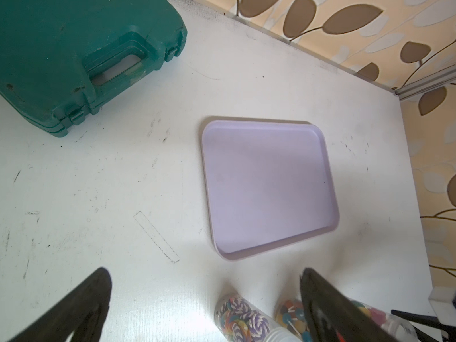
### If the image were rotated by four quarter turns, would the green plastic tool case located at (x=38, y=46) sit on the left or right?
Left

### Were the photo reflected across its vertical midline, where would the green plastic tool case located at (x=38, y=46) end up, right or left?
Right

